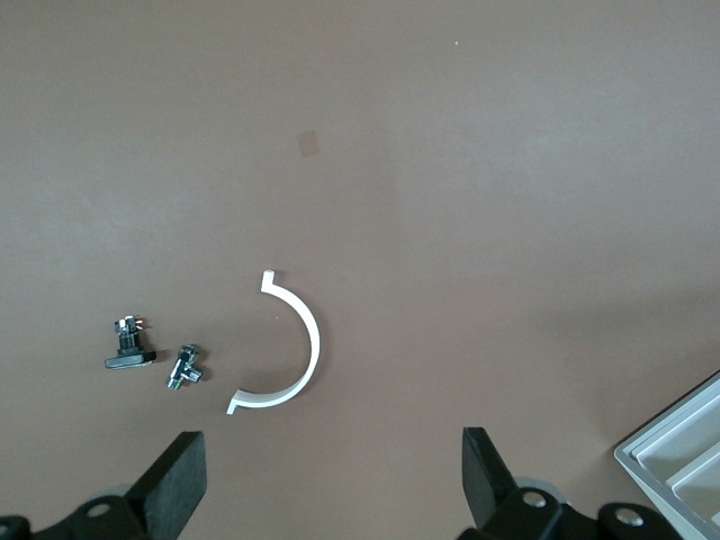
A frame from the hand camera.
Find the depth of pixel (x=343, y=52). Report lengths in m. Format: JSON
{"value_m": 0.525}

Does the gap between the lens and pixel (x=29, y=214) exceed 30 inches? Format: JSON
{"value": false}

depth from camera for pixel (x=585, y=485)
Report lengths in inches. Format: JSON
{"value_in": 22.8}

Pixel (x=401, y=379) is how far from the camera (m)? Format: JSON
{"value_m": 0.570}

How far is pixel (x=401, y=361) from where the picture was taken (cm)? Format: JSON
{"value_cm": 56.7}

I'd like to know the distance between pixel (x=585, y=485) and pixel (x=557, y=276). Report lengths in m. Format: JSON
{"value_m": 0.288}

